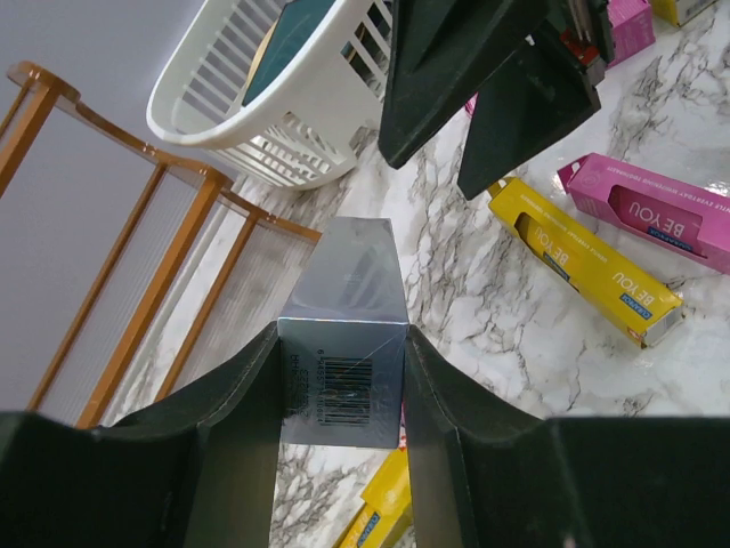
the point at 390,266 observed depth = 17.9 cm
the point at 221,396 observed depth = 8.7 cm
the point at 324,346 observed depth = 12.6 cm
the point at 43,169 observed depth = 55.2 cm
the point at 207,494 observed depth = 6.5 cm
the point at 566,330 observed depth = 34.1 cm
